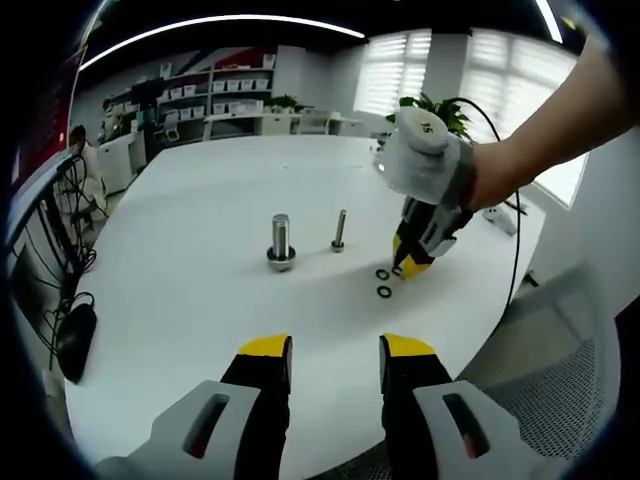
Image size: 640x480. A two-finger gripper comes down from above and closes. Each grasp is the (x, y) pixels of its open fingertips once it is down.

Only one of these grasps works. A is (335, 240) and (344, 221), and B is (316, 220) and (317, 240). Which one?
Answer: A

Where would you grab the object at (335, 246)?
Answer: [[327, 229], [352, 231]]

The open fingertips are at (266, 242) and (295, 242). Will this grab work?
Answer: Yes

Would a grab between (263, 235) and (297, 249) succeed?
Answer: Yes

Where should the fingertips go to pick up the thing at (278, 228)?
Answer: [[258, 246], [302, 235]]

